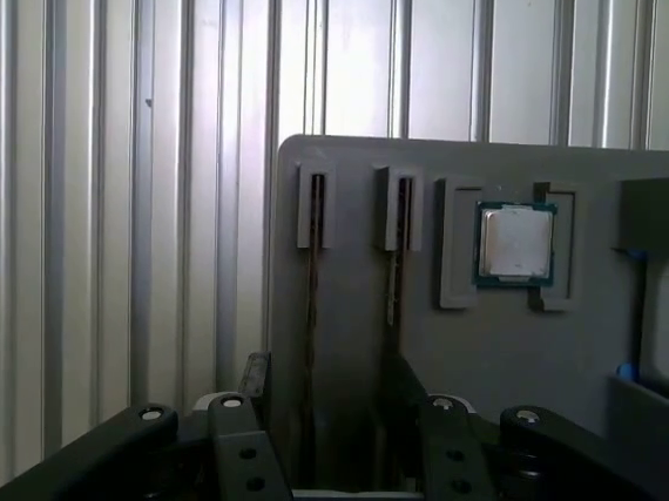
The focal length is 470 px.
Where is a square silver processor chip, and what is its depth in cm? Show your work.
Location: (517, 231)
Edges: (514, 278), (517, 205)
Span in pixels = sqrt((517 - 514)**2 + (278 - 205)**2) = 73 px
Physical span ~ 3.2 cm
Depth = focal length * physical span / span in pixels = 470 * 3.2 / 73 = 20.6 cm
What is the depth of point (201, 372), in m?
0.217
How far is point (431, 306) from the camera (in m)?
0.213
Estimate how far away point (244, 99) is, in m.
0.214
